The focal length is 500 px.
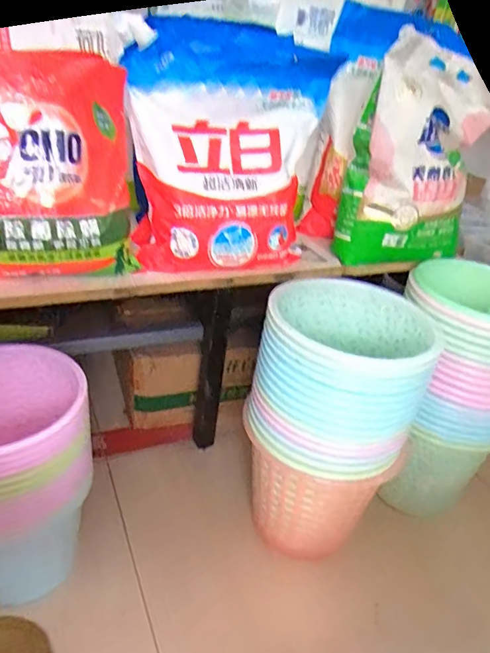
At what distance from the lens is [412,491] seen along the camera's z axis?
3.230 feet

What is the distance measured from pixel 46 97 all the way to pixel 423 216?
629 mm

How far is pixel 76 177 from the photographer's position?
711 mm

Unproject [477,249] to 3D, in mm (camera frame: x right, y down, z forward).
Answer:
(830, -275, 1795)

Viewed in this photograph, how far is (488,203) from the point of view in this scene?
6.813ft

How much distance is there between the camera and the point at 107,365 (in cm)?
101.6

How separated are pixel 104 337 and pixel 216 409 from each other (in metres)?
0.322

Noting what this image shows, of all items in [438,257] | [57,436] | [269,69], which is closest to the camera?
[57,436]

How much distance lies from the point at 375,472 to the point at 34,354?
55.0 cm

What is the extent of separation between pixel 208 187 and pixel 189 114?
0.110 m

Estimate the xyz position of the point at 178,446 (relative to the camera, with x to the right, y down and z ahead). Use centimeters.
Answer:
(-14.5, 26.2, 109.7)

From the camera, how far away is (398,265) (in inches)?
36.72

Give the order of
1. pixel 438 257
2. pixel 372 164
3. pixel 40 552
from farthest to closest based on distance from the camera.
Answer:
1. pixel 438 257
2. pixel 372 164
3. pixel 40 552

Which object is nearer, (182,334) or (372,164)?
(372,164)

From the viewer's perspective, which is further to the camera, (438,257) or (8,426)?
(438,257)

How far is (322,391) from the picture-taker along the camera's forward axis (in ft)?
2.407

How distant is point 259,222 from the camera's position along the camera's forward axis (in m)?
0.790

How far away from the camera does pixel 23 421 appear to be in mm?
803

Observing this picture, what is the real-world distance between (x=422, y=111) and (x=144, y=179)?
0.450m

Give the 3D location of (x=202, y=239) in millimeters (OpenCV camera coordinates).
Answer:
(-64, -133, 770)

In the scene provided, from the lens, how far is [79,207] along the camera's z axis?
71.1cm

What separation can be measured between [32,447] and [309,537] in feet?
1.687

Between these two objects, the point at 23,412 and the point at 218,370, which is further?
the point at 218,370
